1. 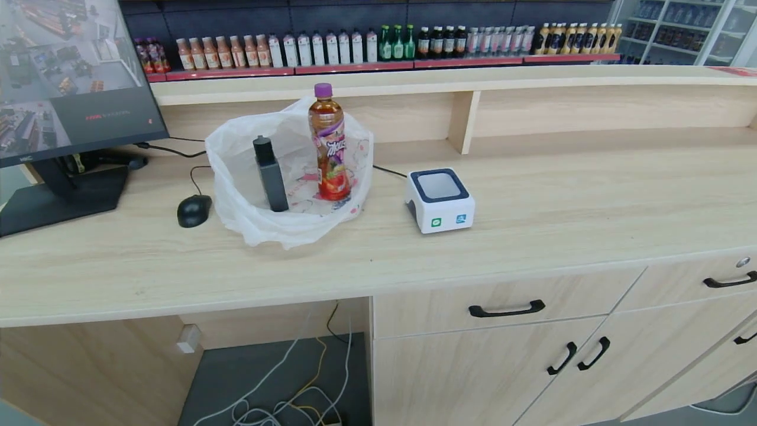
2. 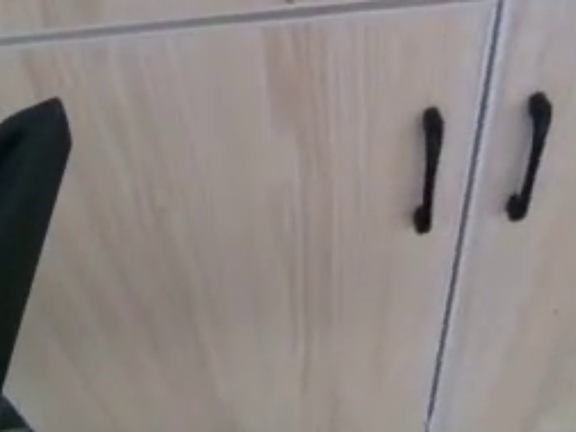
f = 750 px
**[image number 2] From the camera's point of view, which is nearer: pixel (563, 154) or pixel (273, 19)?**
Pixel (273, 19).

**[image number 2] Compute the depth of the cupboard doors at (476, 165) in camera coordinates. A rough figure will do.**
21 inches.

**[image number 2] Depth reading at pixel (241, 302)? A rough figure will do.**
27 inches.

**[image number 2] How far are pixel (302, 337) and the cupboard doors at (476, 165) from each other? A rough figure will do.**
11 inches.

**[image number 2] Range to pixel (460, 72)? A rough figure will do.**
18 inches.

